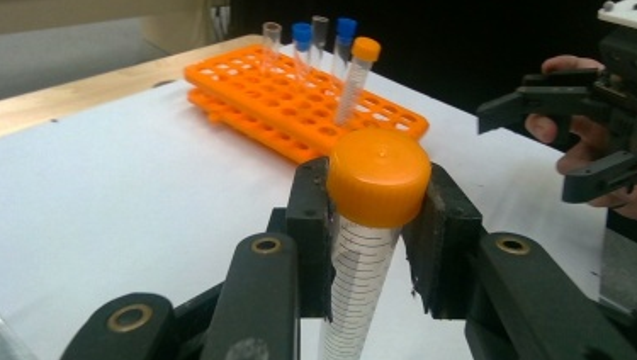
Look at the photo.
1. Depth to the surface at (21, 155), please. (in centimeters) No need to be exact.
33
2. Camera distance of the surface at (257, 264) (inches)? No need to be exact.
3
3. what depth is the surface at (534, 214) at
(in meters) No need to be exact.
0.37
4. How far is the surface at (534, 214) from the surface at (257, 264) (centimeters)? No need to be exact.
38
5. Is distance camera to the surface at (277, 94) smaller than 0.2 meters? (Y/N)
N
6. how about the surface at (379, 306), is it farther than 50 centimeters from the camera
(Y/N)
N
